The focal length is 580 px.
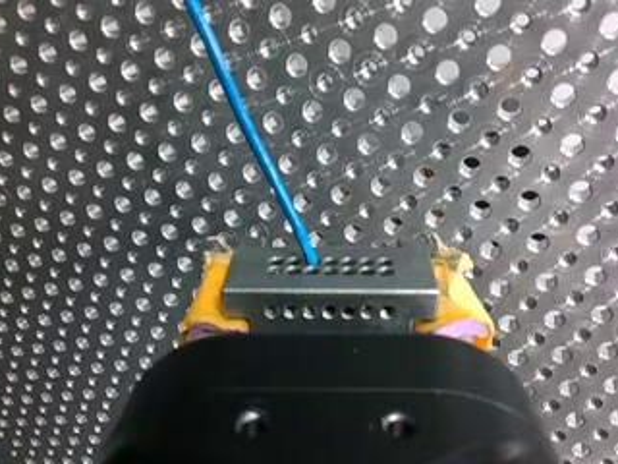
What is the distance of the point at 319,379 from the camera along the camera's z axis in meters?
0.080

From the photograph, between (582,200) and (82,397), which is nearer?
(582,200)

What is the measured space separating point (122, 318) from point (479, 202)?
0.784ft

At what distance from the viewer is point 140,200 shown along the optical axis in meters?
0.337

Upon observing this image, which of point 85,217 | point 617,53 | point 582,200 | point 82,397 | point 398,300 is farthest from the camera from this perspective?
point 82,397

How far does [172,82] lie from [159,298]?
13.6 centimetres

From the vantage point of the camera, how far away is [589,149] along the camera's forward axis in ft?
0.813

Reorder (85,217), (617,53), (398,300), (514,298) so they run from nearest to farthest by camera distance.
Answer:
1. (398,300)
2. (617,53)
3. (514,298)
4. (85,217)

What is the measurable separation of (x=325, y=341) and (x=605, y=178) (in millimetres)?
210

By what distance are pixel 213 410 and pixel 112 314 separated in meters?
0.329

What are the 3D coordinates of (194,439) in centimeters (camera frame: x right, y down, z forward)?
(-1.4, 2.6, 7.2)

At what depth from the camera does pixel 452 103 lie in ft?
0.847

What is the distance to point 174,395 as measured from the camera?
7.9cm

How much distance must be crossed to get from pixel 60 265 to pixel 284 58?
0.679ft

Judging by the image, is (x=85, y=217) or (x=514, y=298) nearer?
(x=514, y=298)

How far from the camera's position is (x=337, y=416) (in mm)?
74

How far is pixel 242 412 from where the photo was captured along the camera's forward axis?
0.075 metres

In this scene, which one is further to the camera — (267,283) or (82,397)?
(82,397)

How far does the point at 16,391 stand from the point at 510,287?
37.6 cm

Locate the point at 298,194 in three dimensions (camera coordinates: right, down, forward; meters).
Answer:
(-0.005, -0.020, 0.302)

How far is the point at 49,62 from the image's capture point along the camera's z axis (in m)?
0.317

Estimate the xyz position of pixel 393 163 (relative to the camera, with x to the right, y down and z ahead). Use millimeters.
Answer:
(41, -33, 280)

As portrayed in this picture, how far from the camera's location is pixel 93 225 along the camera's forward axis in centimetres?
35.5
